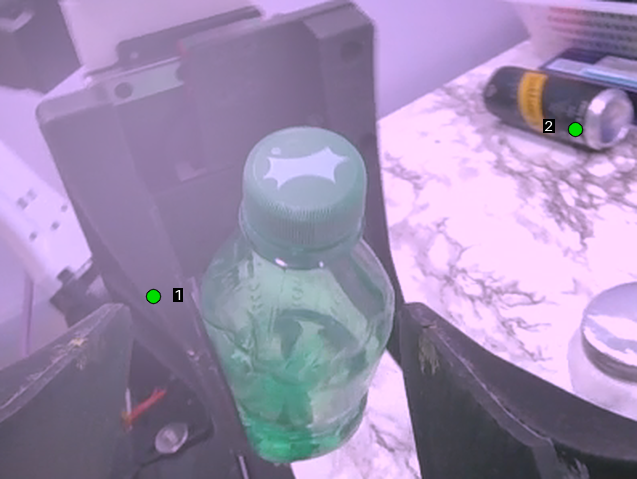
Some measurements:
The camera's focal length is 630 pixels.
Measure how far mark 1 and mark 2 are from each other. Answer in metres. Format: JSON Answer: {"answer_m": 0.497}
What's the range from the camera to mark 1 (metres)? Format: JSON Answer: {"answer_m": 0.194}
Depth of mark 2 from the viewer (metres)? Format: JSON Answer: {"answer_m": 0.583}
